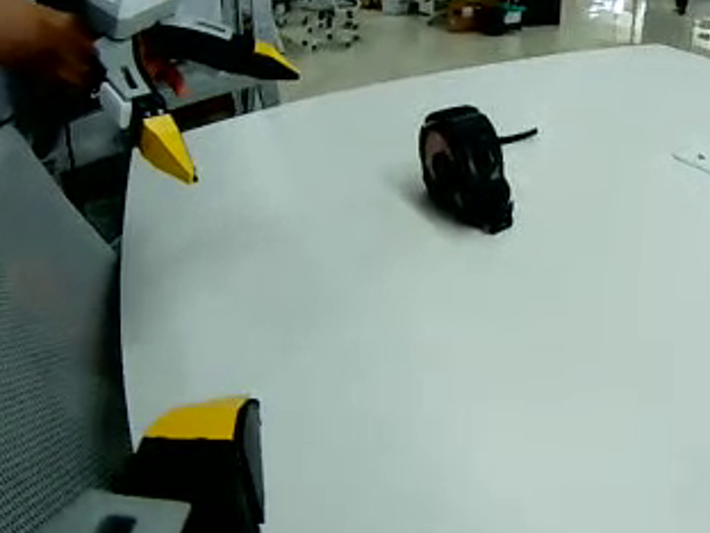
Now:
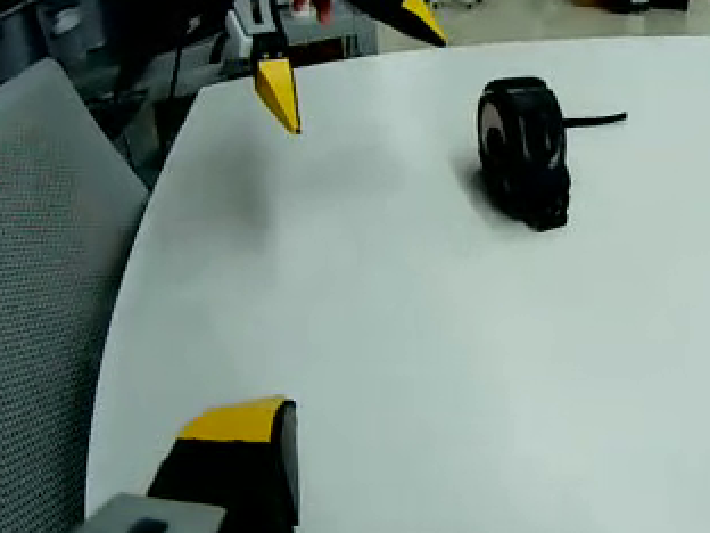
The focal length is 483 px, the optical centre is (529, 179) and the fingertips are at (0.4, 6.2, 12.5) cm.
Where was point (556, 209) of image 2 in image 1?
[504, 216]
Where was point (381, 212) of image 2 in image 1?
[346, 238]
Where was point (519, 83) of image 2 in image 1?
[457, 111]
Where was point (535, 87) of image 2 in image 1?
[471, 114]
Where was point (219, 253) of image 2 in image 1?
[188, 291]
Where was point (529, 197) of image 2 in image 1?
[479, 208]
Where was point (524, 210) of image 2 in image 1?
[477, 221]
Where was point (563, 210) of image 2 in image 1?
[509, 217]
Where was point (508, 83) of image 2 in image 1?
[447, 112]
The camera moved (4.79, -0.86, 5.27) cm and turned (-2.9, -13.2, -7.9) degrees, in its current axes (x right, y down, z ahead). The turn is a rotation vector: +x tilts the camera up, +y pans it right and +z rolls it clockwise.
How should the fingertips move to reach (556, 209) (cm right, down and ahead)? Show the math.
Match in image 1: (504, 216)
Lens distortion: small
Without the rotation = (504, 216) rotated by (2.9, 13.2, 7.9) degrees = (613, 196)
Parallax in x = 613 − 556 = 57 px
Pixels from centre = 613 − 529 = 84 px
Depth = (focal length × move right − pixels from centre × move ahead) ÷ parallax = (483 × 4.79 − 84 × 5.27) ÷ 57 = (2313.57 − 442.68) ÷ 57 = 1870.89 ÷ 57 = 32.8 cm
Right of the camera = (x − centre x) × depth ÷ focal length = (556 − 529) × 32.8 ÷ 483 = 1.8 cm
Down from the camera = (y − centre y) × depth ÷ focal length = (209 − 179) × 32.8 ÷ 483 = 2.0 cm
Offset = (right, down, depth) − fingertips = (1.8, 2.0, 32.8) − (0.4, 6.2, 12.5) = (1.4, -4.2, 20.3) cm
If I closed now, would that point be between the fingertips? no
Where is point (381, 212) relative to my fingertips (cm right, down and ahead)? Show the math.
Match in image 1: (346, 238)
Lens distortion: small
Without the rotation = (346, 238) rotated by (2.9, 13.2, 7.9) degrees = (461, 194)
Parallax in x = 461 − 381 = 80 px
Pixels from centre = 461 − 529 = -68 px
Depth = (focal length × move right − pixels from centre × move ahead) ÷ parallax = (483 × 4.79 − (-68) × 5.27) ÷ 80 = (2313.57 − (-358.36)) ÷ 80 = 2671.93 ÷ 80 = 33.4 cm
Right of the camera ≈ -10.7 cm
Down from the camera ≈ 2.4 cm
Offset = (right, down, depth) − fingertips = (-10.7, 2.4, 33.4) − (0.4, 6.2, 12.5) = (-11.1, -3.8, 20.9) cm
If I closed now, would that point be between the fingertips? no
